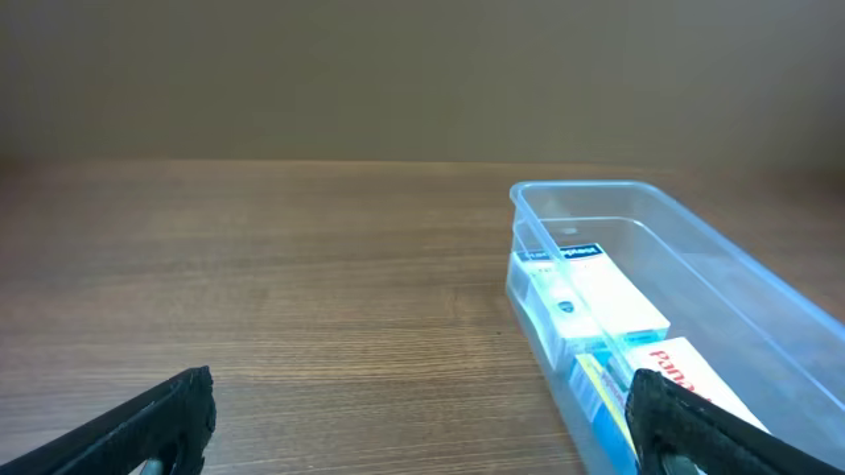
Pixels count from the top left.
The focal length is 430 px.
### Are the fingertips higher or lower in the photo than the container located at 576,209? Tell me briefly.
In the photo, the fingertips appear lower than the container located at 576,209.

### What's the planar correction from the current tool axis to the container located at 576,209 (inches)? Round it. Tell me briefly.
Shift 5 inches right and 3 inches down.

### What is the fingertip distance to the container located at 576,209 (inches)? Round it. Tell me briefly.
About 12 inches.

